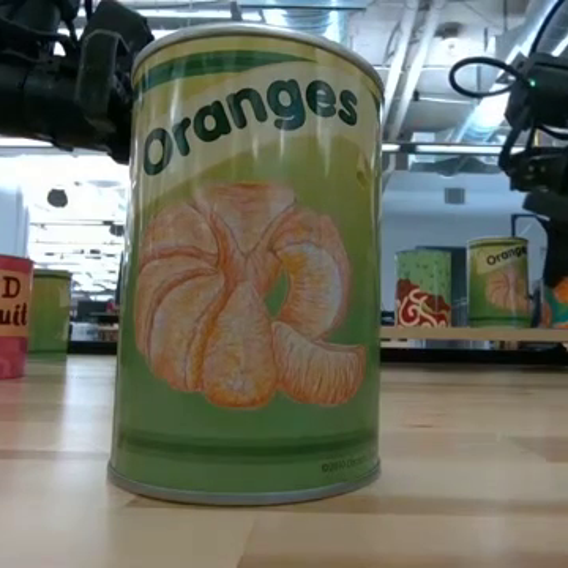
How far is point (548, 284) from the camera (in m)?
0.55
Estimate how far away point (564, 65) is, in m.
0.52
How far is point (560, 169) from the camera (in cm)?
51.4
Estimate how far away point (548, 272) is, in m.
0.54
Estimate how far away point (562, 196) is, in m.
0.46
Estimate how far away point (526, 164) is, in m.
0.52
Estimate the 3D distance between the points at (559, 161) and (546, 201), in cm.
8.0
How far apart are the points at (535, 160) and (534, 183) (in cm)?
2.6
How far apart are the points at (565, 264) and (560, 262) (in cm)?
0.5
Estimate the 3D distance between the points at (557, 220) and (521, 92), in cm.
15.2
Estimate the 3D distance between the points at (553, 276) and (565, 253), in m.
0.03
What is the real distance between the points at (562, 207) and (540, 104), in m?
0.13
